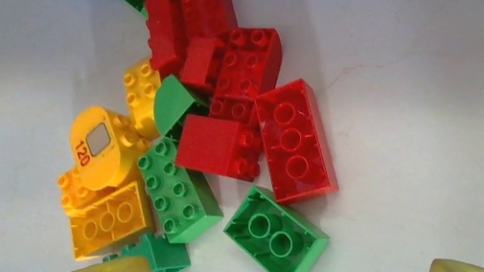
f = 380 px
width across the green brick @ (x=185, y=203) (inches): 1.4
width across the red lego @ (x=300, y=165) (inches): 1.3
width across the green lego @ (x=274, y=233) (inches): 1.3
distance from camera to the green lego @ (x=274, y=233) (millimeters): 203
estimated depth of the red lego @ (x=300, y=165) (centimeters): 20.5
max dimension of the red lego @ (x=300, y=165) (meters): 0.065
